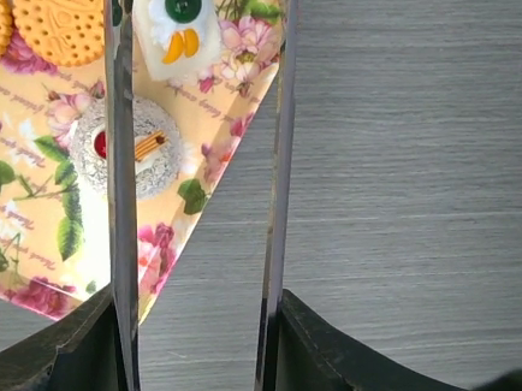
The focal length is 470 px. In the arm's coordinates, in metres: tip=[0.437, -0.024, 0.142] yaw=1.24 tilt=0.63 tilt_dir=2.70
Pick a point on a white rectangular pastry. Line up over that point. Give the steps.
White rectangular pastry: pixel (175, 11)
Spot straight below the gripper: (184, 220)
Gap right in the picture ≈ -0.005 m
Gap up in the picture ≈ 0.095 m
Picture right, in the arm's axes = (cos(yaw), sin(yaw)) = (cos(1.24), sin(1.24)) = (0.325, 0.946)
Picture up, in the arm's axes = (-sin(yaw), cos(yaw)) = (-0.946, 0.325)
Move = gap right × picture right + gap up × picture up = -0.005 × (0.325, 0.946) + 0.095 × (-0.946, 0.325) = (-0.091, 0.026) m
Target = tip + move = (0.437, -0.024) + (-0.091, 0.026) = (0.346, 0.002) m
Length of the move = √((-0.091)² + 0.026²) = 0.095 m
Already lined up (within 0.02 m)? 0.095 ≥ 0.02, so no
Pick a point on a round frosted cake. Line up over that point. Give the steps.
Round frosted cake: pixel (144, 148)
Spot straight below the gripper: (184, 220)
Gap right in the picture ≈ -0.019 m
Gap up in the picture ≈ 0.040 m
Picture right, in the arm's axes = (cos(yaw), sin(yaw)) = (cos(1.24), sin(1.24)) = (0.325, 0.946)
Picture up, in the arm's axes = (-sin(yaw), cos(yaw)) = (-0.946, 0.325)
Move = gap right × picture right + gap up × picture up = -0.019 × (0.325, 0.946) + 0.040 × (-0.946, 0.325) = (-0.044, -0.005) m
Target = tip + move = (0.437, -0.024) + (-0.044, -0.005) = (0.393, -0.029) m
Length of the move = √((-0.044)² + (-0.005)²) = 0.044 m
Already lined up (within 0.02 m)? 0.044 ≥ 0.02, so no
